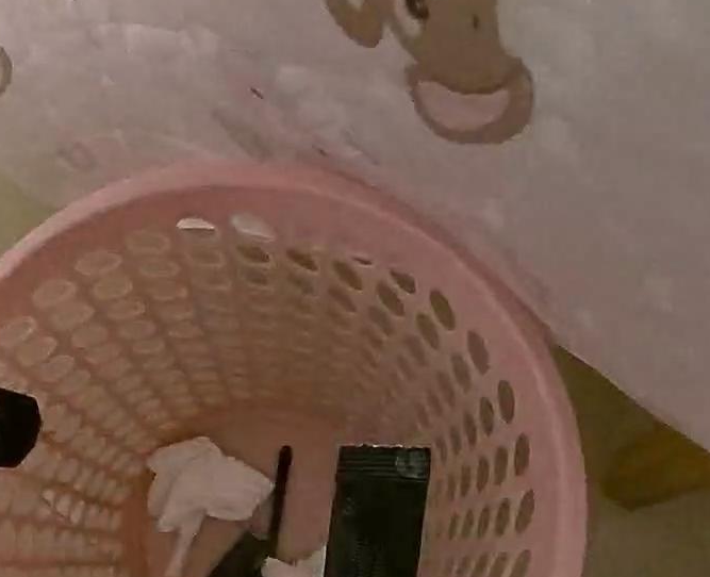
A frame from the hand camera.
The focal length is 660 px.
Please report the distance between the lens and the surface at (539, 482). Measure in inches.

8.5 in

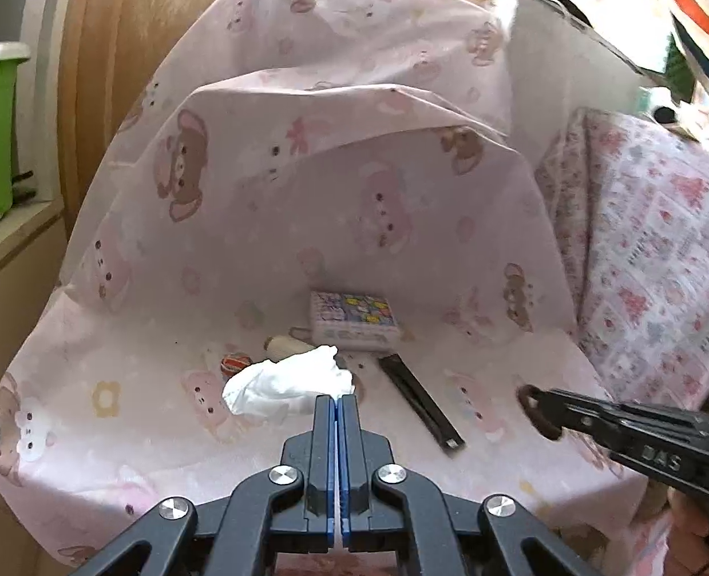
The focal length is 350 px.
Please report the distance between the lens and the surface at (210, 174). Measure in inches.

11.0 in

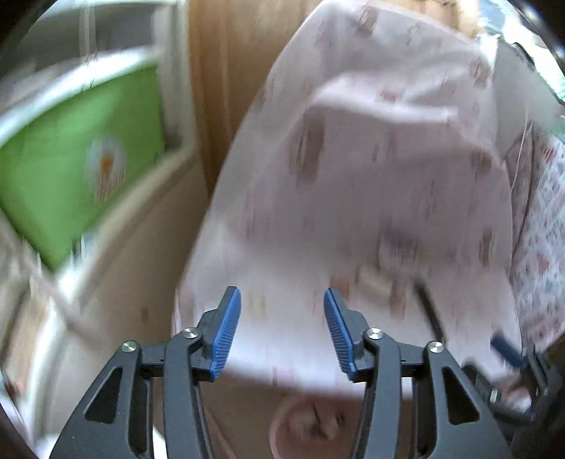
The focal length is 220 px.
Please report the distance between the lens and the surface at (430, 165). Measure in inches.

8.3 in

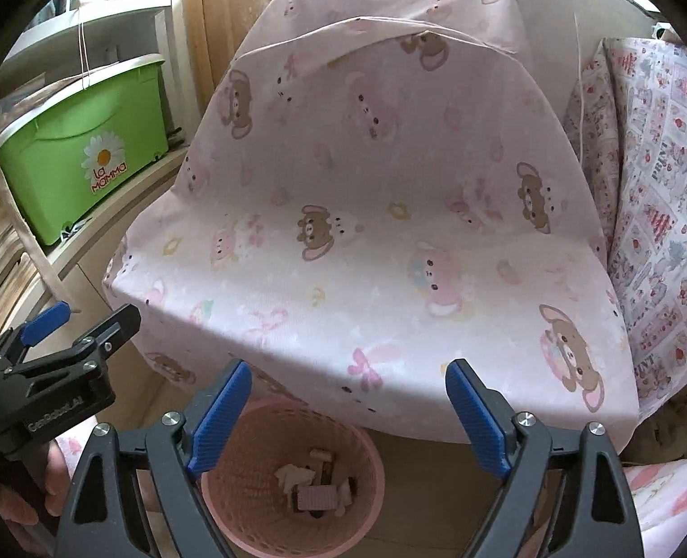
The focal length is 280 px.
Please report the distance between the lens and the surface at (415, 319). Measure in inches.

7.5 in

